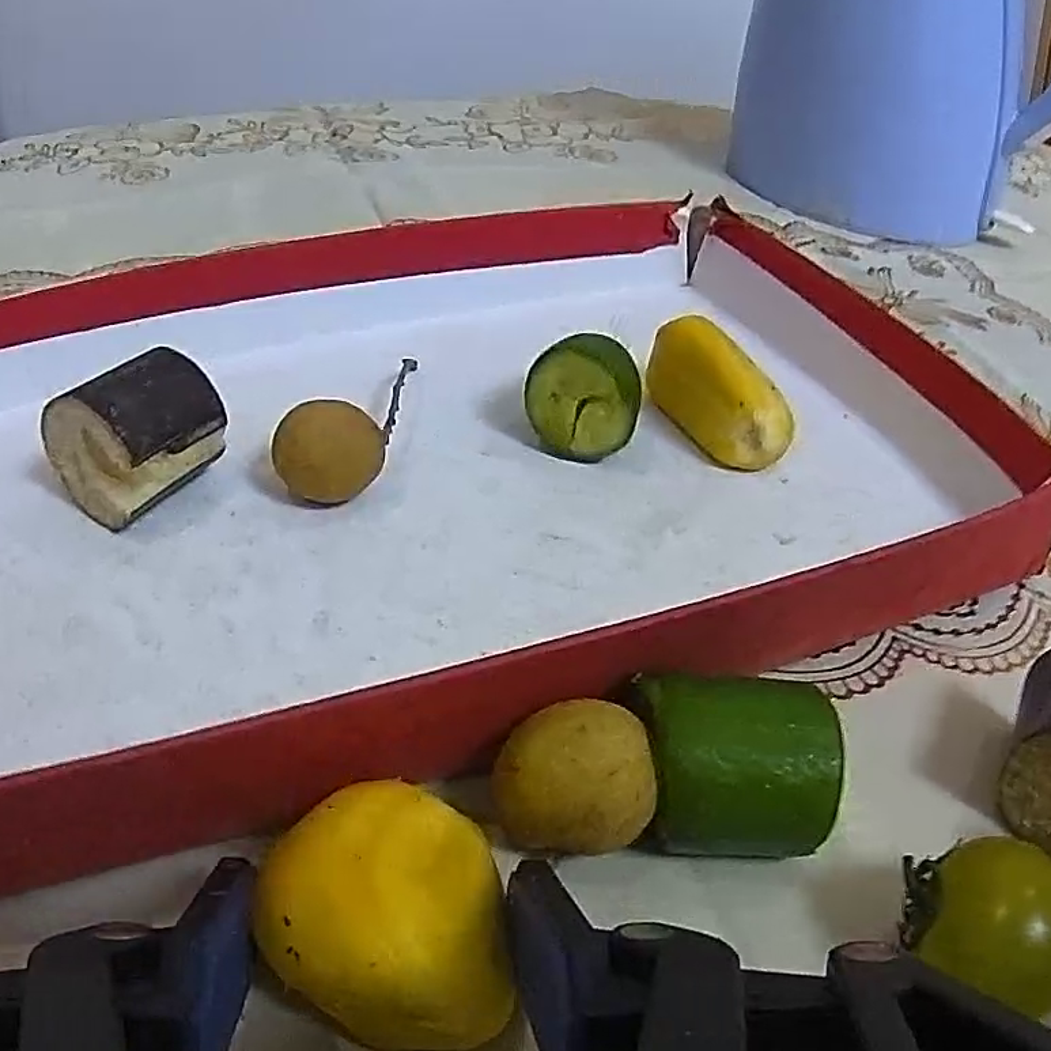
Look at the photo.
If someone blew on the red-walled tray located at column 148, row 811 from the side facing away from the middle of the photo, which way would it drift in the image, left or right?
Right
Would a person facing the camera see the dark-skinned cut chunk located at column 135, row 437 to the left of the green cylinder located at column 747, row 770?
No
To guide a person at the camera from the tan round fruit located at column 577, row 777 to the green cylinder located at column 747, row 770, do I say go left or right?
Right
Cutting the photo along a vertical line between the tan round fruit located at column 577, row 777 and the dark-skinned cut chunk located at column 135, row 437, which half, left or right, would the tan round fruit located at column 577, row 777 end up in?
Right
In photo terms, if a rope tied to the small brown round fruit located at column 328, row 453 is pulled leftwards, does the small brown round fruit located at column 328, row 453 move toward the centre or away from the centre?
Away from the centre
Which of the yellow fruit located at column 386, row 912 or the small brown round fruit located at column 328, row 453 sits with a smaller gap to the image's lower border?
The yellow fruit
